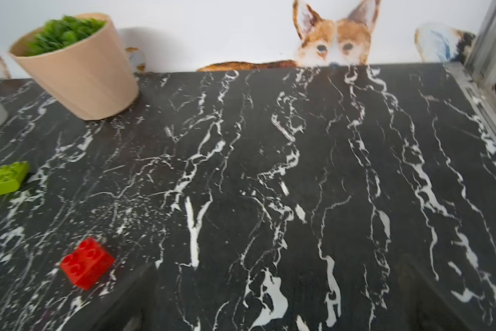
The lime green brick sits 43.4 centimeters from the gripper's fingertips.
The camera is separated from the red lego by 24.5 centimeters.
Lining my fingers up with the red lego takes a sideways move of 19.0 centimeters to the left.
